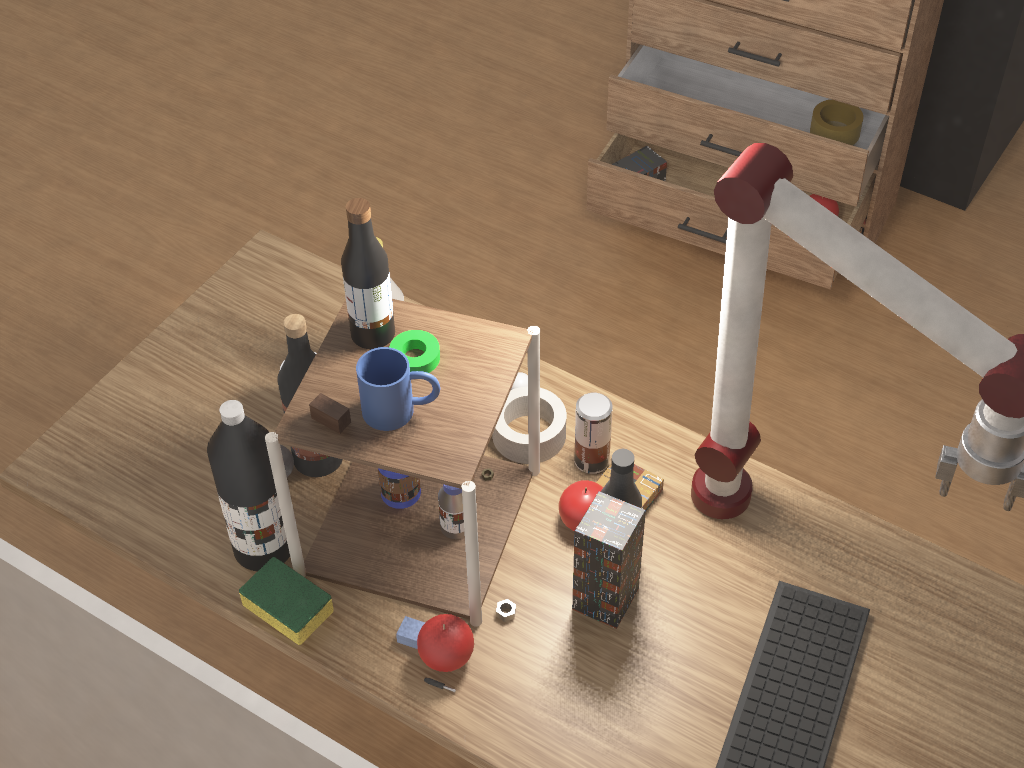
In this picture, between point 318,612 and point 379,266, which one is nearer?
point 379,266

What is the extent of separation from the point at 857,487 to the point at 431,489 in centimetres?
114.4

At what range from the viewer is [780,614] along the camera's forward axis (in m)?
2.121

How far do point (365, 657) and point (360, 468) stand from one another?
32.0 cm

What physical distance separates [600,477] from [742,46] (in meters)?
1.252

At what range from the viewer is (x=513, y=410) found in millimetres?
2357

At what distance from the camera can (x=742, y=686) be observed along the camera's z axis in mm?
2068

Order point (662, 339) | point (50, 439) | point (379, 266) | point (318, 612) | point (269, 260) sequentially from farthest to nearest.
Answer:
point (662, 339), point (269, 260), point (50, 439), point (318, 612), point (379, 266)

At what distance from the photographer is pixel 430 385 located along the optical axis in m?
2.011

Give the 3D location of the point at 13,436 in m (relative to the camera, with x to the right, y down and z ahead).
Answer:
(-1.036, 0.109, 3.196)

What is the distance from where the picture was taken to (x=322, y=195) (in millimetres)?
3666

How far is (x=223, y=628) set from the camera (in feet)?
9.472

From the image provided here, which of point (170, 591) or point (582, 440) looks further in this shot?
point (170, 591)

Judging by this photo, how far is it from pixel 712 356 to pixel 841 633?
1.277 m

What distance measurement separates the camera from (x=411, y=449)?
1.942m

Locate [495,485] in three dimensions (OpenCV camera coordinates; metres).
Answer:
(-0.024, 0.151, 2.281)

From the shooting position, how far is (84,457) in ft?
7.669
